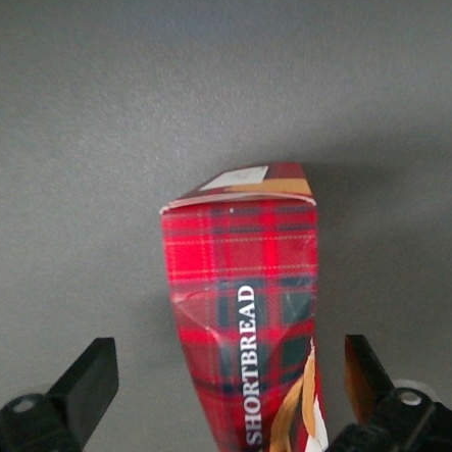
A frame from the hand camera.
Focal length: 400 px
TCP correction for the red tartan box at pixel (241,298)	8 mm right, 38 mm up.
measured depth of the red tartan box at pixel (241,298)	108 mm.
